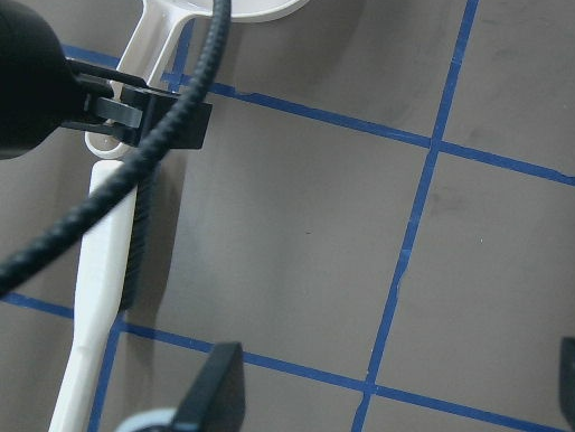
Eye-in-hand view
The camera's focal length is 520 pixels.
(1) How far forward is the brush handle seen at column 105, row 244, measured from the fingertips along where the gripper points?
Solution: 26.1 cm.
(2) how far left-right is the brush handle seen at column 105, row 244 relative to the hand
Solution: 22.3 cm to the left.
